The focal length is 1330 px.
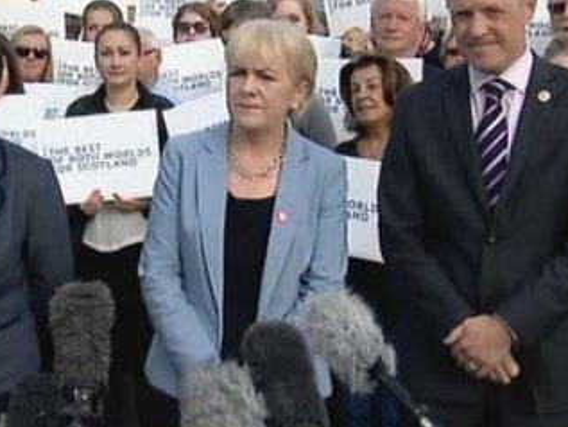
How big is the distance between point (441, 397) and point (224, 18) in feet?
14.0

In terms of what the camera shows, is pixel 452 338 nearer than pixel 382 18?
Yes

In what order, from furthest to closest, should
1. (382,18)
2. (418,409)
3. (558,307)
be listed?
(382,18), (558,307), (418,409)

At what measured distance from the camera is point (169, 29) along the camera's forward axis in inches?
390

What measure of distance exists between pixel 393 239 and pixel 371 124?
5.81 feet

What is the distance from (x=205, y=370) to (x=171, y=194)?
1.09 meters

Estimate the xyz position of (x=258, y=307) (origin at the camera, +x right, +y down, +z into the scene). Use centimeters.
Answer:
(-8, 29, 414)

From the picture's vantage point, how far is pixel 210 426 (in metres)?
3.00

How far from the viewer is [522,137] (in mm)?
3906

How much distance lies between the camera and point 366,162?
5.74 m

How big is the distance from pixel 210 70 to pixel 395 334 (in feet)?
12.0

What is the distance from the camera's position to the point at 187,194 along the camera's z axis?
4.16 metres

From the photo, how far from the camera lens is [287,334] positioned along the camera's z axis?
299 cm

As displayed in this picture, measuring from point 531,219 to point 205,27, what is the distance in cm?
463

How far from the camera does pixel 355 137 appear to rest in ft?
19.6

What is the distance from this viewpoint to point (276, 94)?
161 inches

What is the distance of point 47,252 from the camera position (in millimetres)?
4212

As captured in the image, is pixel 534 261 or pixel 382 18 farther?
pixel 382 18

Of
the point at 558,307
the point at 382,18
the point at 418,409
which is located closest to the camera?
the point at 418,409

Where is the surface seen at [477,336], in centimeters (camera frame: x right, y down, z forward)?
(56, 36, 389)

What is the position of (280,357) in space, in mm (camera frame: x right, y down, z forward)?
(-8, 318, 2932)

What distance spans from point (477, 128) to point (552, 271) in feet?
1.57
